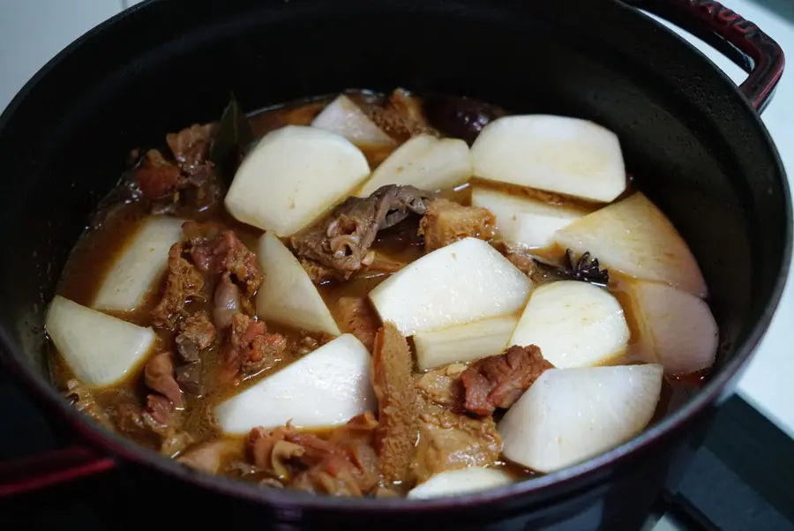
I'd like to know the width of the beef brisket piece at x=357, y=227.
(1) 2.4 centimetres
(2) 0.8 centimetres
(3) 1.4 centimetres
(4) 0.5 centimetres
1
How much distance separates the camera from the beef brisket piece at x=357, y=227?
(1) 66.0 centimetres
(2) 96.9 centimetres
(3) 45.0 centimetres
3
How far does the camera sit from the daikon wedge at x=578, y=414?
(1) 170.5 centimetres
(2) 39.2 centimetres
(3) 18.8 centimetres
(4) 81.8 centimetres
2
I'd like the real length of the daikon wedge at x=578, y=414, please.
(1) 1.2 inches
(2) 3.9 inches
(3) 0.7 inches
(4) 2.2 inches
4
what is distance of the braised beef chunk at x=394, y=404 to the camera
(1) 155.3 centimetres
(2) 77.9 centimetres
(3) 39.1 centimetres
3
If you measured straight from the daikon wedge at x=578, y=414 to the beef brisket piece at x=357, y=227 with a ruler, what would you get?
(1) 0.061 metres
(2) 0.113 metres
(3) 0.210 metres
2
